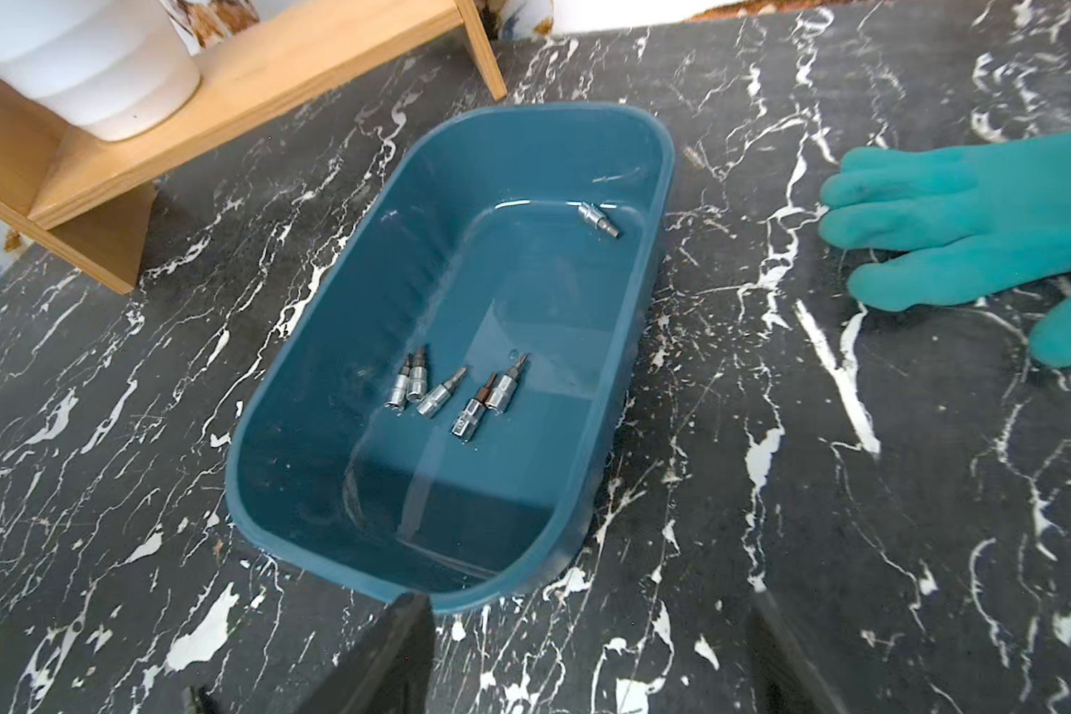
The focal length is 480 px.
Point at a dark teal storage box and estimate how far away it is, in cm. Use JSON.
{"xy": [475, 268], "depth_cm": 32.1}
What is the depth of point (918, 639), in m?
0.177
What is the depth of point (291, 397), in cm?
23.5
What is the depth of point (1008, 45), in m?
0.313
